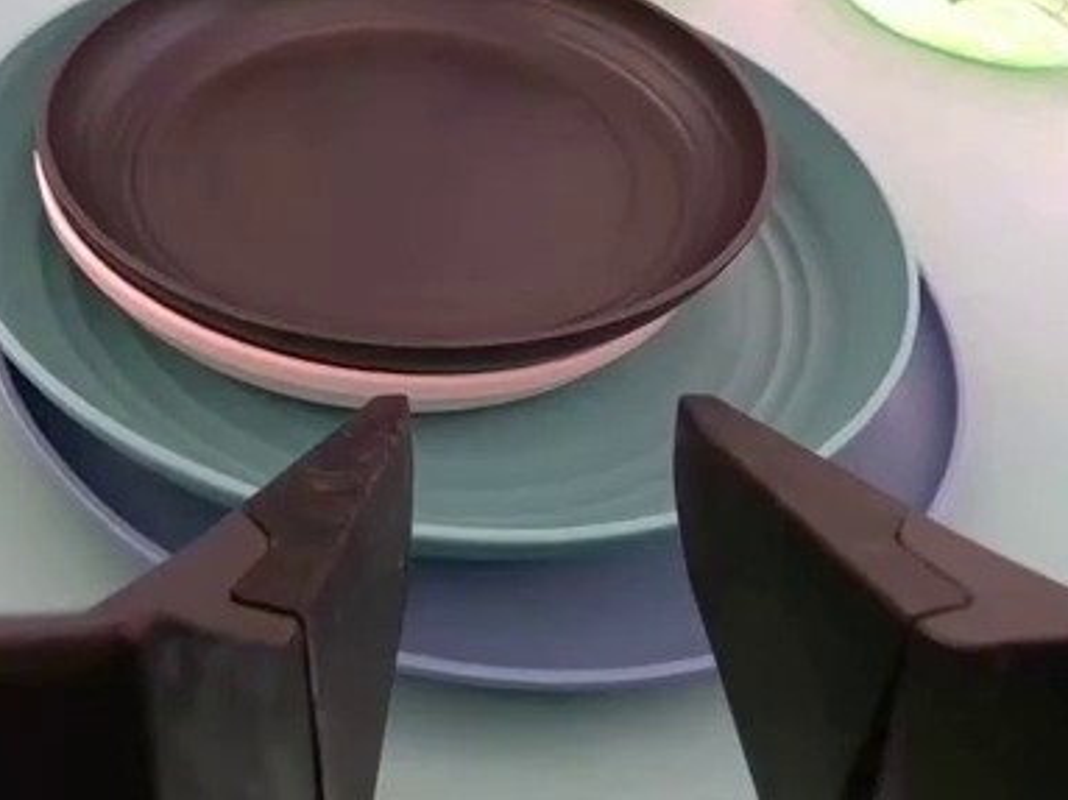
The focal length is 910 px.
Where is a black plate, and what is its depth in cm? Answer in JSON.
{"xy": [414, 157], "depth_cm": 27.1}
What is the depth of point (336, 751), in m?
0.07
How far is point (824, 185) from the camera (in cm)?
27.8
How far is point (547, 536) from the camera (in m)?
0.17
